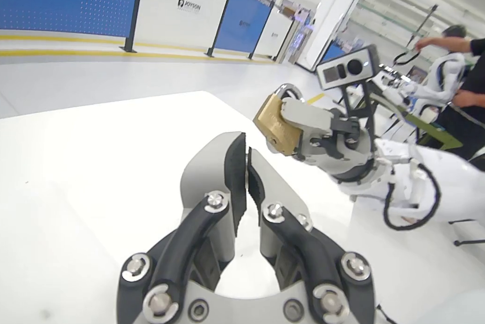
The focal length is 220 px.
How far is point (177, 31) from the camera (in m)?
2.804
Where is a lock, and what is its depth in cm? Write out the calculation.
Location: (281, 134)
Opposite edges: (262, 105), (296, 147)
Size in pixels = √((296 - 262)² + (147 - 105)²) = 54 px
Real size ≈ 4.7 cm
Depth = focal length · real size / size in pixels = 220 · 4.7 / 54 = 19.1 cm
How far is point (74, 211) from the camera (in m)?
0.284
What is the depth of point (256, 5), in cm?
379.5
